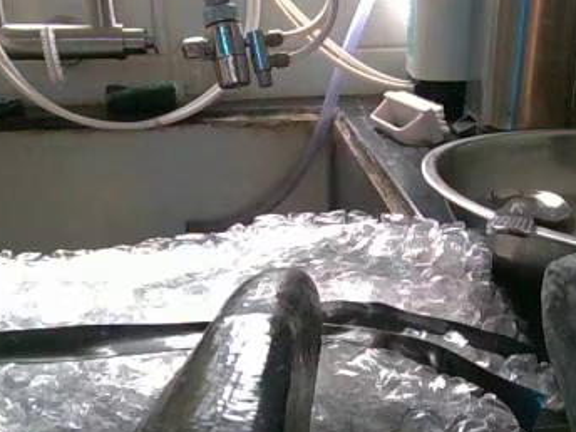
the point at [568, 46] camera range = 412 millimetres
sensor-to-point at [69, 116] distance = 585 millimetres
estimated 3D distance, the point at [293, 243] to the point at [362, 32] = 460 millimetres
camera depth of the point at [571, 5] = 406 millimetres
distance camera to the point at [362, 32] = 628 millimetres
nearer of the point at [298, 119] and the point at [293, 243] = the point at [293, 243]
